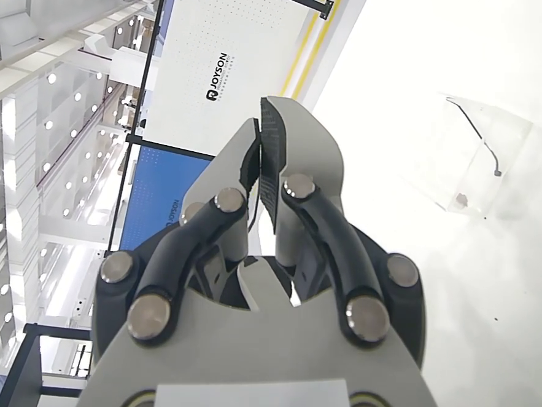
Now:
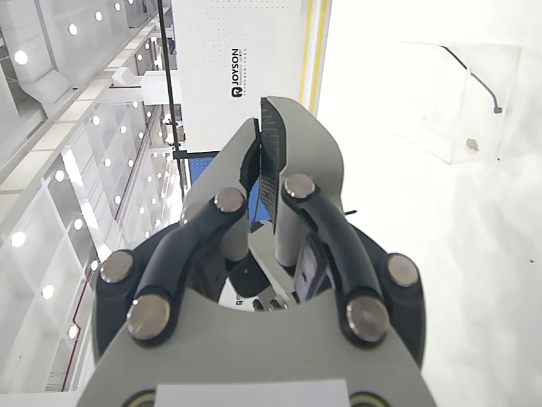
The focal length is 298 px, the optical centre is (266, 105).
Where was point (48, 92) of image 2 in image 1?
[12, 33]
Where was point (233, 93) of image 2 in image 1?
[208, 95]
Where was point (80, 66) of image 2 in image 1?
[55, 18]
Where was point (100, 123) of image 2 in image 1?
[55, 82]
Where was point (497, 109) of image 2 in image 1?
[497, 172]
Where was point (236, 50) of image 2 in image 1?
[224, 55]
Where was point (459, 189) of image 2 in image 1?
[438, 238]
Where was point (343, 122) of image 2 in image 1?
hidden
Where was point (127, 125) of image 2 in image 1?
[84, 93]
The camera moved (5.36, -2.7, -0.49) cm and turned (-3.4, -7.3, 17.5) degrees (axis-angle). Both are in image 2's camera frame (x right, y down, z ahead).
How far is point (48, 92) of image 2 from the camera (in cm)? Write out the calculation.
Match in image 1: (12, 33)
Lens distortion: too large to triangulate
Depth: about 472.1 cm
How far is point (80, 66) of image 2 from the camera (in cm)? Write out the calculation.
Match in image 1: (55, 18)
Lens distortion: small
With the camera's turn undone = (55, 18) rotated by (3.4, 7.3, -17.5) degrees = (88, 65)
Disparity in x = 88 - 80 = 8 px, too small to triangulate
Depth: about 573.1 cm
